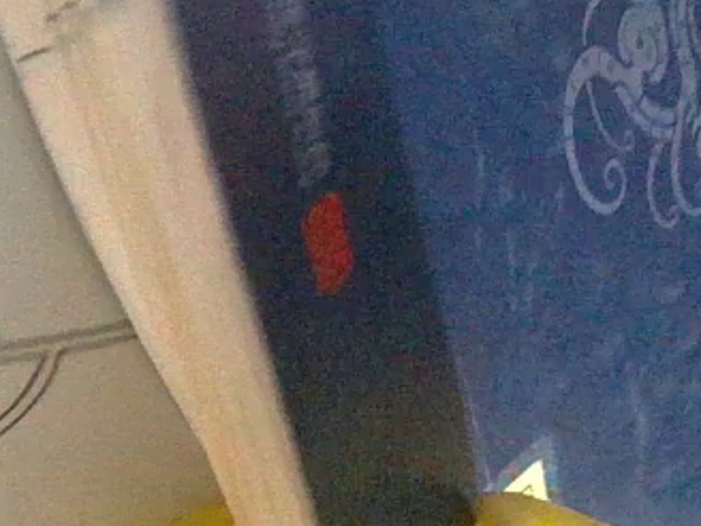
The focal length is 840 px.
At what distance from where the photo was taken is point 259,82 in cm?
7.0

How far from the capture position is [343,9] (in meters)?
0.077

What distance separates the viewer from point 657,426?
4.51 inches

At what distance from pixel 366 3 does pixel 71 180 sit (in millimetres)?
32

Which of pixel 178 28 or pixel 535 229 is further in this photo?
pixel 535 229

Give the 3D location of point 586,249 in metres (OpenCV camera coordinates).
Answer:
(0.029, -0.002, 0.102)

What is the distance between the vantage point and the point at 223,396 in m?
0.072

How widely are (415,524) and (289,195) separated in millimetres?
37

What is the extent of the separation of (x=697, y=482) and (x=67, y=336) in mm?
94

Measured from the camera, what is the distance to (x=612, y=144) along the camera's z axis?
10.3 centimetres

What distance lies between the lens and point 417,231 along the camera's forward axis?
0.085 meters

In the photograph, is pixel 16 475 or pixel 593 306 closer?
pixel 16 475

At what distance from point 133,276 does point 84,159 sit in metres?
0.012

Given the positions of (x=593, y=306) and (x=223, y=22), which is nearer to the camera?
(x=223, y=22)

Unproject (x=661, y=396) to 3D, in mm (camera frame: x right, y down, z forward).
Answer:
(43, 18, 114)

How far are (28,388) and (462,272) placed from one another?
0.045 meters

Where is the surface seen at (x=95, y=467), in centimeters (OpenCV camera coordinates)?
(-2.6, 2.0, 8.5)

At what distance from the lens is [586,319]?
0.103 meters

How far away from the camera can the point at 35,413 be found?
0.081 m

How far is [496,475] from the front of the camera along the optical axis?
0.096m

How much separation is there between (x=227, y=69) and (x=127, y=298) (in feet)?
0.088
